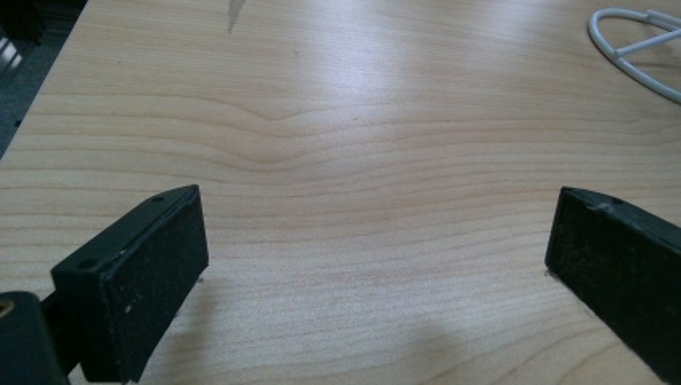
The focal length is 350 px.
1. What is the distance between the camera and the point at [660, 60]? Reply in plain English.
The camera sees the point at [660, 60] at a depth of 26.5 cm.
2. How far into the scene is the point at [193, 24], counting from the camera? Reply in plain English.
From the lens, the point at [193, 24] is about 18.2 cm away.
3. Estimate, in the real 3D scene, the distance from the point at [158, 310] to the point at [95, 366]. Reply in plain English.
The straight-line distance between the point at [158, 310] and the point at [95, 366] is 1.4 cm.
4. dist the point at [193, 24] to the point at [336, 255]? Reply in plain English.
The 3D distance between the point at [193, 24] and the point at [336, 255] comes to 14.7 cm.
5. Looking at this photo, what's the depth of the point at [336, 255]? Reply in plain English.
Looking through the camera, the point at [336, 255] is about 12.1 cm away.
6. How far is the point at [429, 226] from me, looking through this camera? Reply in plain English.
The z-distance from the camera to the point at [429, 226] is 13.5 cm.
